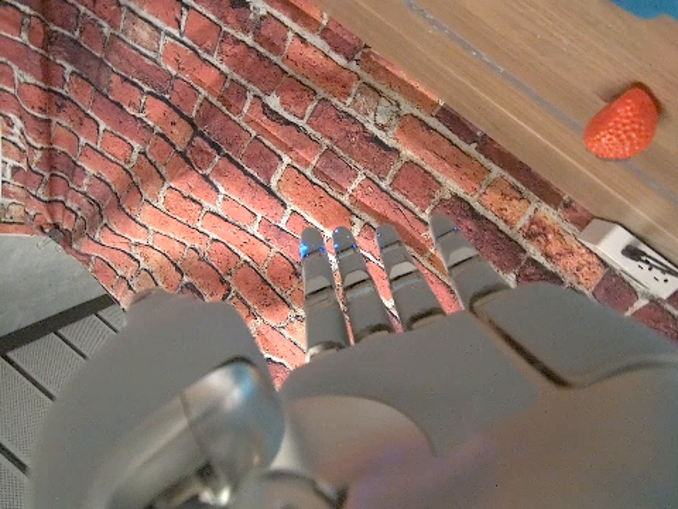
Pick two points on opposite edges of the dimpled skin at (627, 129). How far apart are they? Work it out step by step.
Real size ≈ 4.1 cm
Opposite edges: (606, 105), (644, 149)
Apparent size = √((644 - 606)² + (149 - 105)²) = 58 px
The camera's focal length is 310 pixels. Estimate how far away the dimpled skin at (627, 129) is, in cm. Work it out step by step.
Depth = focal length · real size / apparent size = 310 · 4.1 / 58 = 21.9 cm
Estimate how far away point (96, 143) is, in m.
0.852
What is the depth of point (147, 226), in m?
0.808
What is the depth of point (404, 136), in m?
0.597
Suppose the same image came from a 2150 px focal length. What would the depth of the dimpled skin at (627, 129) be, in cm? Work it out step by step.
Depth = focal length · real size / apparent size = 2150 · 4.1 / 58 = 152.0 cm
